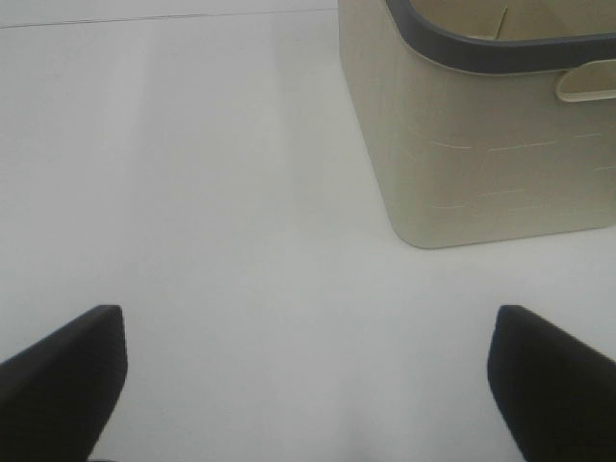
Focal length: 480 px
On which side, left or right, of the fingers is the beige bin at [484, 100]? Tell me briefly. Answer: Right, as far as I can tell.
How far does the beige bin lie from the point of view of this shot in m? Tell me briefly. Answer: Depth: 0.281 metres.
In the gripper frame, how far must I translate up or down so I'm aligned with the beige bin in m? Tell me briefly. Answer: The beige bin is 0.034 metres up.
